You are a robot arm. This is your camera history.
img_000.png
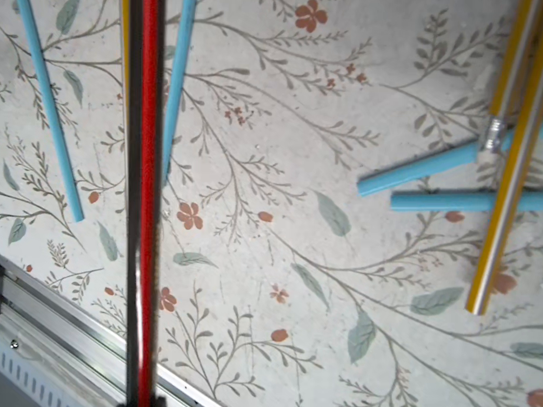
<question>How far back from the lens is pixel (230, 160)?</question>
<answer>9.3 inches</answer>
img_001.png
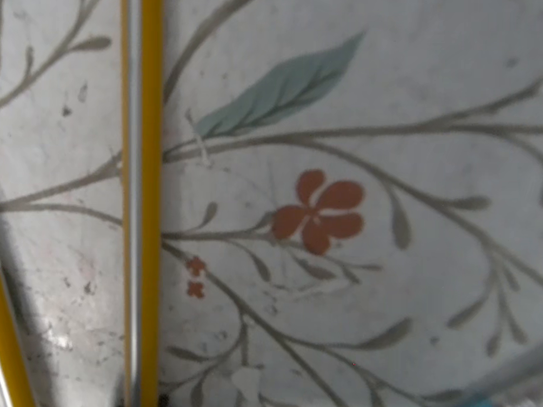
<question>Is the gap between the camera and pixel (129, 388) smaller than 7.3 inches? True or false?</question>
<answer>true</answer>
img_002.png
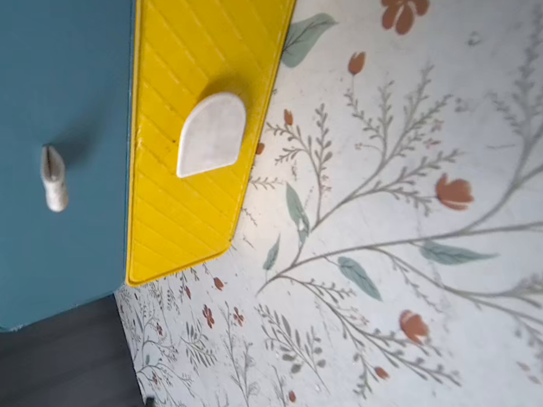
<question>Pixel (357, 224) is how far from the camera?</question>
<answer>7.2 inches</answer>
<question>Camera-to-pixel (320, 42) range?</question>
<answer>6.9 inches</answer>
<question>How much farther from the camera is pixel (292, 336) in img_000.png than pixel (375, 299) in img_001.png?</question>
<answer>6.6 inches</answer>
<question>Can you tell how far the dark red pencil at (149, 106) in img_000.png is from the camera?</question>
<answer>2.7 inches</answer>
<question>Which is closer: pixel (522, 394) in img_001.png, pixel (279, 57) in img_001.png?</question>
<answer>pixel (279, 57) in img_001.png</answer>
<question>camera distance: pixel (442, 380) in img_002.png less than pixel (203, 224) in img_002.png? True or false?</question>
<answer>true</answer>
